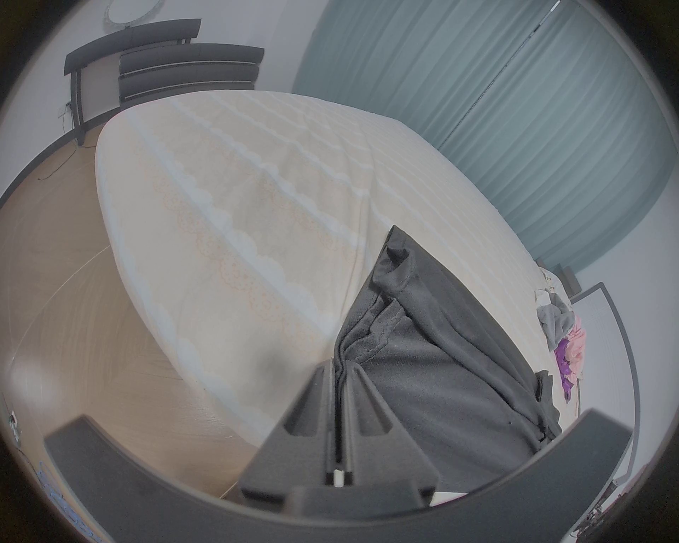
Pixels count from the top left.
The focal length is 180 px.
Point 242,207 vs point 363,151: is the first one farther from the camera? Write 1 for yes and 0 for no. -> 0
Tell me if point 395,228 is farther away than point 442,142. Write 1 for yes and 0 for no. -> 0
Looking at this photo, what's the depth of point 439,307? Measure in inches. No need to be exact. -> 6
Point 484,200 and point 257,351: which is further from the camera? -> point 484,200
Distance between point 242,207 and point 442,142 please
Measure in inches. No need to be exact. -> 64
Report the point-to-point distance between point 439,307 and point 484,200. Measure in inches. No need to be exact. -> 40
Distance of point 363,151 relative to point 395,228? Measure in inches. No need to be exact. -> 8
